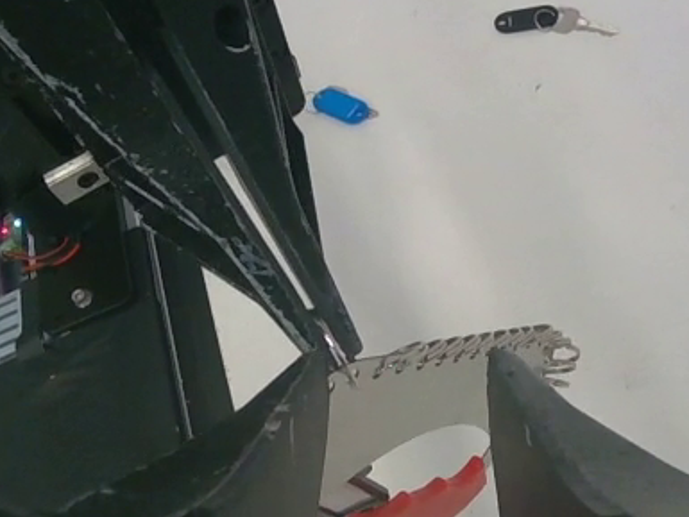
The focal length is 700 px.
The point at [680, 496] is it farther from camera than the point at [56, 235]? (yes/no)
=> no
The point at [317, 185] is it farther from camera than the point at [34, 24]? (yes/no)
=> yes
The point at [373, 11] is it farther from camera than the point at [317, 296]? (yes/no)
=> yes
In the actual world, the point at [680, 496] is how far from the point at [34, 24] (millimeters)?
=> around 138mm
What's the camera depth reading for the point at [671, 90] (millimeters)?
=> around 465mm
